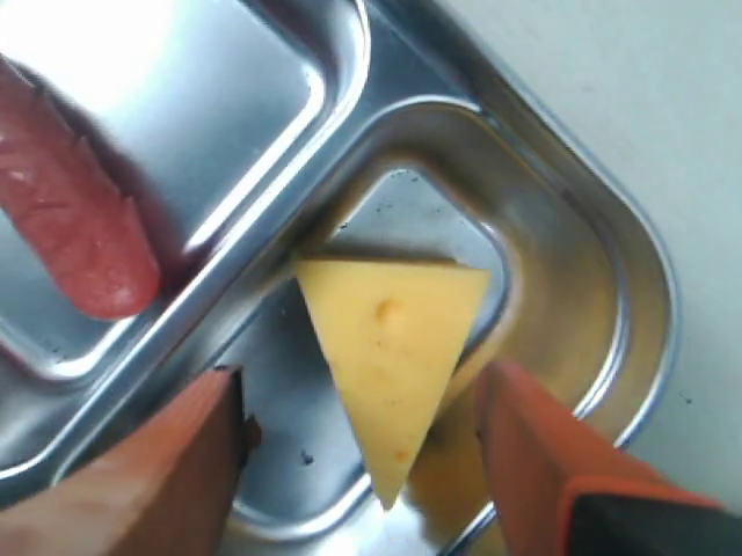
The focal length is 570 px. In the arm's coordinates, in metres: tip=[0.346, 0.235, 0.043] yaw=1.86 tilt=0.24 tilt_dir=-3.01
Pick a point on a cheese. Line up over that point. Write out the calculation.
Cheese: pixel (393, 349)
Where the gripper would land: (360, 359)
Error right in the picture: about 0.009 m
Error up in the picture: about 0.003 m
Picture right, in the arm's axes = (cos(yaw), sin(yaw)) = (cos(1.86), sin(1.86)) = (-0.285, 0.958)
Picture up, in the arm's axes = (-sin(yaw), cos(yaw)) = (-0.958, -0.285)
Move = error right * picture right + error up * picture up = 0.009 * (-0.285, 0.958) + 0.003 * (-0.958, -0.285) = (-0.005, 0.008) m
Goal = tip + move = (0.346, 0.235) + (-0.005, 0.008) = (0.341, 0.243) m
Length of the move = sqrt((-0.005)^2 + 0.008^2) = 0.009 m
Already lined up (within 0.02 m)? 0.009 < 0.02, so yes
